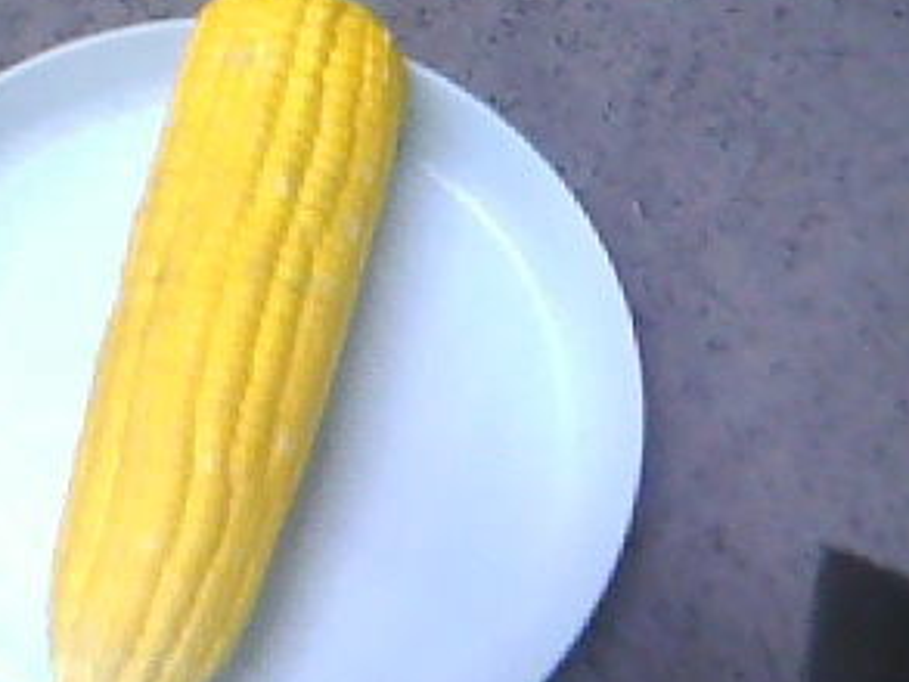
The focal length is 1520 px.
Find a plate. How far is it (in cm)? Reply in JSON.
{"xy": [457, 528], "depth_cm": 33.4}
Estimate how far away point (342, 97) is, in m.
0.32
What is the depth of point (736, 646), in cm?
33.2
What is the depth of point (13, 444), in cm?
33.9
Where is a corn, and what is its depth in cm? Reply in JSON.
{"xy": [265, 196], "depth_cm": 30.8}
